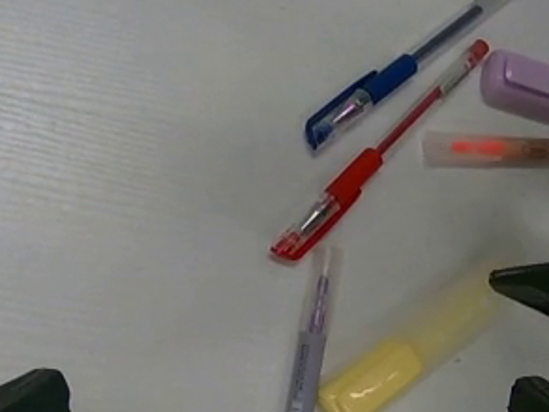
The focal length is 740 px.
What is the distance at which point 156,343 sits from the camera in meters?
0.291

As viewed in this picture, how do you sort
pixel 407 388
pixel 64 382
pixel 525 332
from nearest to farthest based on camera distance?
pixel 64 382, pixel 407 388, pixel 525 332

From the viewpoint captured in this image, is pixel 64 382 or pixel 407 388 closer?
pixel 64 382

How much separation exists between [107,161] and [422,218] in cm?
14.0

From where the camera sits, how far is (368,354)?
1.010ft

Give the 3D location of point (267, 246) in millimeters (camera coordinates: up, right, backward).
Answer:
(-18, -3, -312)

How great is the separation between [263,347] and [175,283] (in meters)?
0.045

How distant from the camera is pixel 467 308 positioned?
0.326 meters

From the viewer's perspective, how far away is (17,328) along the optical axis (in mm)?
279

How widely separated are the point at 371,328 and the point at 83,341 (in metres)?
0.122

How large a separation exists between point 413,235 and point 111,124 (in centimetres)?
13.9

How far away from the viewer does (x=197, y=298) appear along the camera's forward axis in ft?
0.982

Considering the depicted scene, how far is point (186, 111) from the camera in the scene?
314 millimetres

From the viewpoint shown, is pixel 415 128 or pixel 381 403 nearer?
pixel 381 403

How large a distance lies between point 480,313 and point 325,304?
75mm

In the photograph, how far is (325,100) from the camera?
1.092ft

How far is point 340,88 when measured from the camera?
33.6cm

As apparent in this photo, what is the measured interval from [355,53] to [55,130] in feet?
0.446

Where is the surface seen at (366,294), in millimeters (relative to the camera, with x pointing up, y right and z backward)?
(-40, 41, -321)

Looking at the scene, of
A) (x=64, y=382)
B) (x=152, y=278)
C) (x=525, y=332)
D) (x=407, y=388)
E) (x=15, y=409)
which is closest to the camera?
(x=15, y=409)

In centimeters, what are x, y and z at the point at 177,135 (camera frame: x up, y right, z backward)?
(2.8, -4.0, -31.1)

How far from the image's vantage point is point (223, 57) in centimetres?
32.4

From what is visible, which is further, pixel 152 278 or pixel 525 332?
pixel 525 332
